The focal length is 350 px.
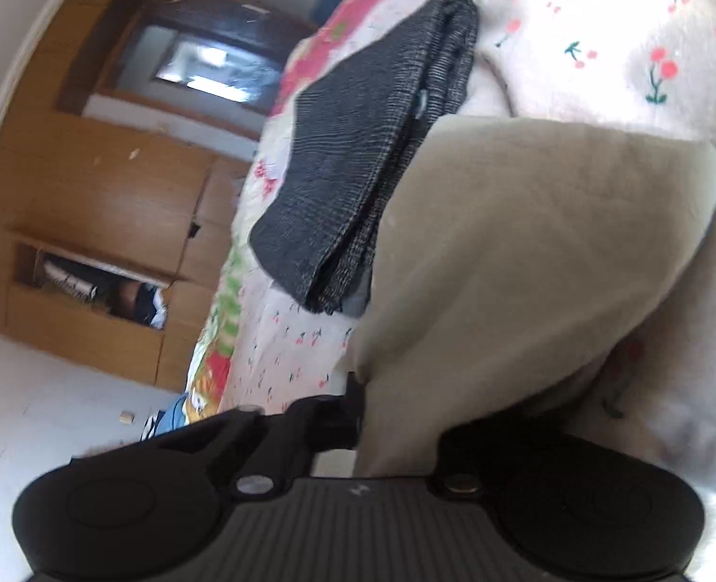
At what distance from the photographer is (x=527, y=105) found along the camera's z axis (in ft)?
0.332

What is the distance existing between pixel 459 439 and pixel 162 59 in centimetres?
345.0

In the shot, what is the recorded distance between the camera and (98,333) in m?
1.894

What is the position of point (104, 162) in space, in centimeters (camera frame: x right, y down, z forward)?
(-155.0, -79.1, 166.5)

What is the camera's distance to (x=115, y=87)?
2041mm

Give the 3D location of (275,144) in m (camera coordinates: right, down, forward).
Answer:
(-0.177, -0.312, 0.699)

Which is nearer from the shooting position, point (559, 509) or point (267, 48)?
point (559, 509)

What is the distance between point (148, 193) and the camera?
1825 mm

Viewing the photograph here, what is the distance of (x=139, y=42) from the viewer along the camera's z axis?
205.9 cm

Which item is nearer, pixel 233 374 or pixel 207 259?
pixel 233 374

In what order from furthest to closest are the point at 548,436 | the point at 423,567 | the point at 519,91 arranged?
1. the point at 519,91
2. the point at 548,436
3. the point at 423,567

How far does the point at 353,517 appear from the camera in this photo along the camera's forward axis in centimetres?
4.8

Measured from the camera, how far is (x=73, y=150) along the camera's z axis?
1.547 meters

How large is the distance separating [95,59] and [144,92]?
23.78 inches

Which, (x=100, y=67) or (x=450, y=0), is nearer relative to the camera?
(x=450, y=0)

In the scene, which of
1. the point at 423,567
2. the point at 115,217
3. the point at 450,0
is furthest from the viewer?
the point at 115,217

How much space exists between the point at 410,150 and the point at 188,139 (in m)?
2.413

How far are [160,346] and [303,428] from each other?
7.947ft

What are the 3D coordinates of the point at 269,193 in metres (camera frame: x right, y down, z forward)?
(-0.156, -0.172, 0.597)

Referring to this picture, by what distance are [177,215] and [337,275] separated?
2.107 m

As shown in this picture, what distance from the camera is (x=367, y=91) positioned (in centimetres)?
22.2

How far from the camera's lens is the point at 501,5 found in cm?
13.5

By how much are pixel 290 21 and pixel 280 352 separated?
7.450 ft
